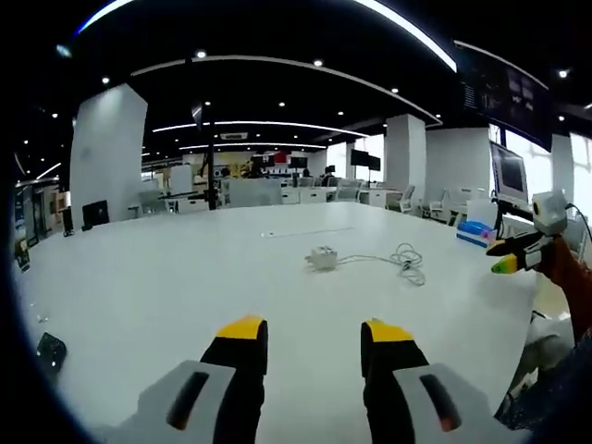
Could you work out the distance between the charger adapter at 323,258 and the point at 192,275?
About 249 millimeters.
From the point at 215,201, how far is the point at 322,250?
About 901 millimeters.
Distance of the point at 396,292 from the lens?
About 271 millimeters.
Report the depth value at the charger adapter at 323,258.
About 352 millimeters.
the depth at the point at 202,265?
About 357 millimeters.
Camera distance of the point at 351,131?
About 5171 millimeters.
Please report the distance between the lens and the point at 322,250.
About 358 millimeters.
